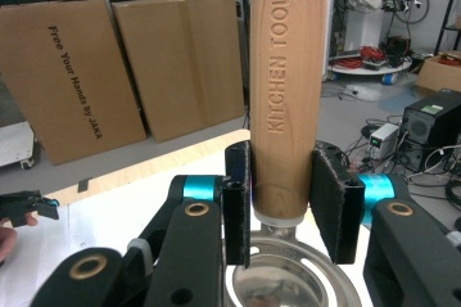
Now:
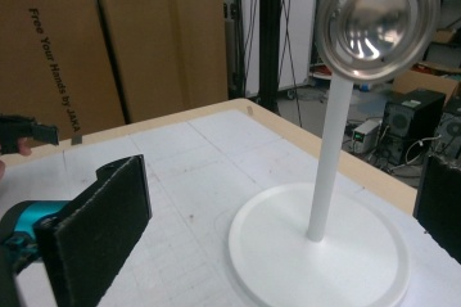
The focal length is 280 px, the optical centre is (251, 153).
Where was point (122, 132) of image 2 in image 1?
[125, 178]
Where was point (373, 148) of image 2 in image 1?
[390, 154]
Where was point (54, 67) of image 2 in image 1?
[75, 80]
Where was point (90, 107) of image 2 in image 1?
[110, 115]
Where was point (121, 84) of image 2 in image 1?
[138, 91]
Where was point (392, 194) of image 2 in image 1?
hidden
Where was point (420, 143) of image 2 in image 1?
[441, 151]
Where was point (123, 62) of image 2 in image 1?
[139, 71]
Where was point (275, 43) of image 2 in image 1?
hidden
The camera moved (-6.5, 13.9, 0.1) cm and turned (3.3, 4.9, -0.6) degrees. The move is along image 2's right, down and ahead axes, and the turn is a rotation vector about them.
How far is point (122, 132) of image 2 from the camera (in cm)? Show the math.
Same point in image 1: (125, 178)
Lens distortion: small
With the camera's turn undone = (125, 178) rotated by (-3.3, -4.9, 0.6) degrees = (94, 194)
Shift in y = 194 - 132 = 62 px
Pixels from centre = 194 - 153 = 41 px
Depth = (focal length * move down - pixels from centre * move ahead) / shift = (280 * 13.9 - 41 * 0.1) / 62 = (3892 - 4.1) / 62 = 3887.9 / 62 = 62.7 cm
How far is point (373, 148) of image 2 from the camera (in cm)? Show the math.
Same point in image 1: (390, 154)
Lens distortion: small
With the camera's turn undone = (390, 154) rotated by (-3.3, -4.9, 0.6) degrees = (361, 171)
Shift in y = 171 - 148 = 23 px
Pixels from centre = 171 - 153 = 18 px
Depth = (focal length * move down - pixels from centre * move ahead) / shift = (280 * 13.9 - 18 * 0.1) / 23 = (3892 - 1.8) / 23 = 3890.2 / 23 = 169.1 cm
